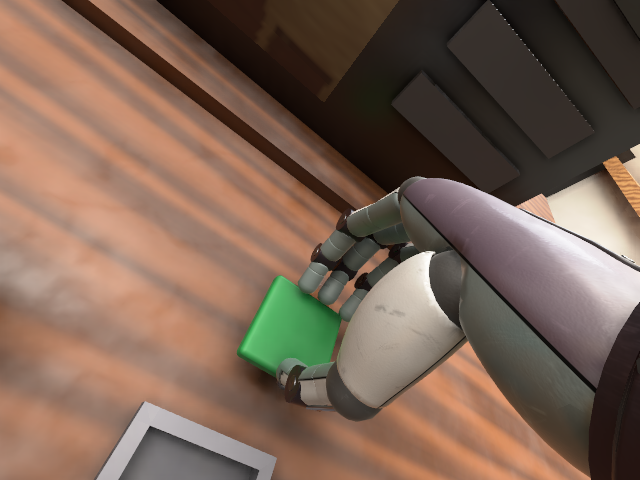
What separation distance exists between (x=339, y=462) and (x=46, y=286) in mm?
207

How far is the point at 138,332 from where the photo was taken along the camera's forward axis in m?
0.168

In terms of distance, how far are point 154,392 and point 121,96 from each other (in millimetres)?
218

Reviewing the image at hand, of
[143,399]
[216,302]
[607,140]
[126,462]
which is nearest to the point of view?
[126,462]

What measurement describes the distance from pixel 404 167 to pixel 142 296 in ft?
0.902

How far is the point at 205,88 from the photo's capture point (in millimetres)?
261

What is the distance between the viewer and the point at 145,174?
21.3cm

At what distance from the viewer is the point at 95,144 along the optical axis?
0.202 metres

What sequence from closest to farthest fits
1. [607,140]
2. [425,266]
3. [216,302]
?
[425,266], [216,302], [607,140]

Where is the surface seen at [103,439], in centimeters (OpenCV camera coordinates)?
(-10.4, 9.6, 14.1)

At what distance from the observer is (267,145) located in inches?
11.11

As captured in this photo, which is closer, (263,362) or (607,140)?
(263,362)

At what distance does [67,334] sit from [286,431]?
5.40 inches

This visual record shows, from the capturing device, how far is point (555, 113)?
0.242 m

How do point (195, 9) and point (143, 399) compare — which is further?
point (195, 9)

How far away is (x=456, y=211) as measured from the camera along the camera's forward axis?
89 millimetres

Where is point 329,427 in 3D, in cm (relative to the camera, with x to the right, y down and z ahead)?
(0.7, 13.2, 20.6)

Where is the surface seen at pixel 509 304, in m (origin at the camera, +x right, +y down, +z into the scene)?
(0.039, 0.013, 0.060)

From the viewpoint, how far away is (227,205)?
0.241 meters

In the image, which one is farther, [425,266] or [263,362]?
[263,362]

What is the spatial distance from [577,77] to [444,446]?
0.323 m

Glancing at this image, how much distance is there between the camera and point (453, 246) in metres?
0.082

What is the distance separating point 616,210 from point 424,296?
69.65 inches
